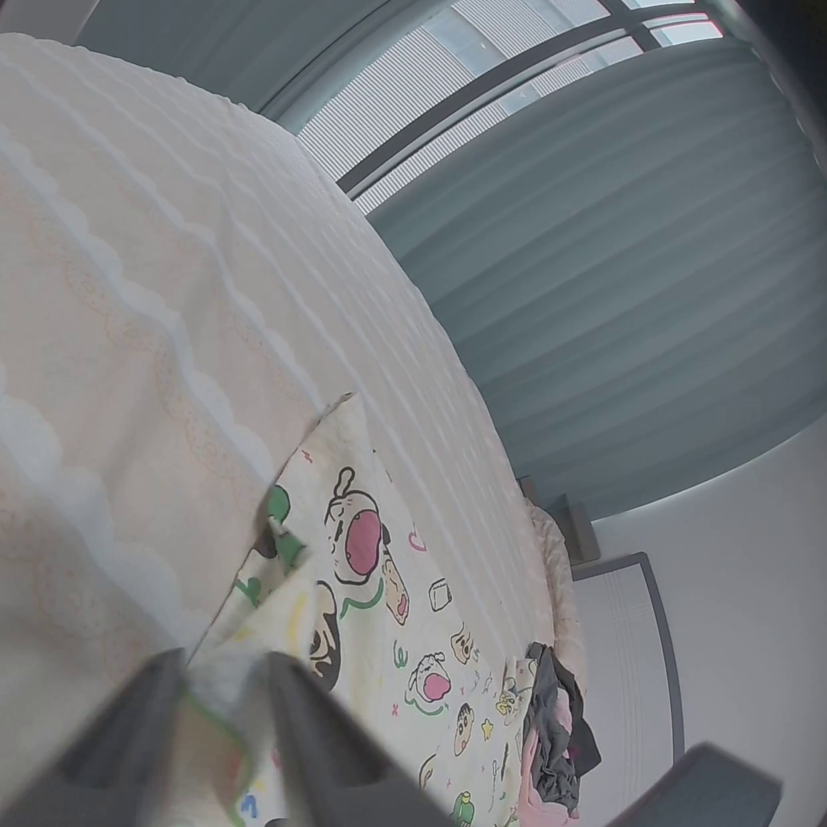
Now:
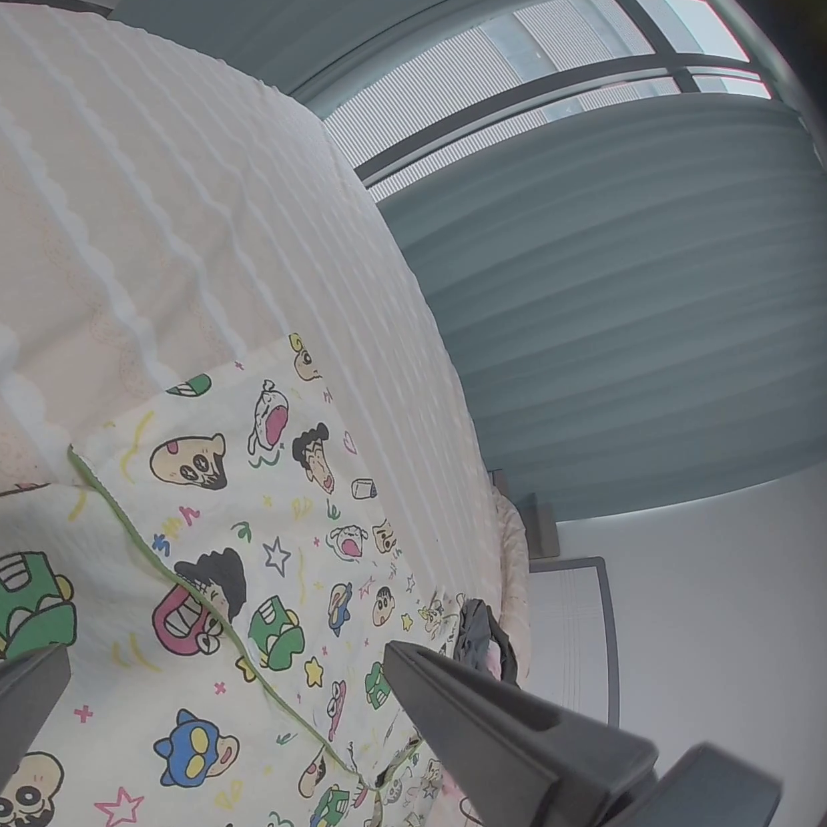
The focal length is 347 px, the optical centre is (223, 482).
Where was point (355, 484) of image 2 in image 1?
[431, 592]
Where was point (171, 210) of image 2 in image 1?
[122, 241]
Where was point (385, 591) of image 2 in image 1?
[464, 708]
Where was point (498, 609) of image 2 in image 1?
[554, 639]
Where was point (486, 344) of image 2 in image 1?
[497, 349]
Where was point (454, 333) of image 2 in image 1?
[463, 342]
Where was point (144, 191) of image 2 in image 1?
[75, 217]
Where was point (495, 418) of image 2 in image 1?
[516, 424]
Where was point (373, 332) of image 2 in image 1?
[404, 367]
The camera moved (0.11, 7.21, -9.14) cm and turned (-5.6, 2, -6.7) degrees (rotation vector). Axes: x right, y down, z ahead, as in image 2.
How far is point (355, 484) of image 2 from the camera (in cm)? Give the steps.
Match in image 1: (431, 592)
Lens distortion: too large to triangulate
Depth: about 31.8 cm
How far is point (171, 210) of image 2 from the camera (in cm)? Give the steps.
Match in image 1: (122, 241)
Lens distortion: too large to triangulate
Depth: about 21.9 cm
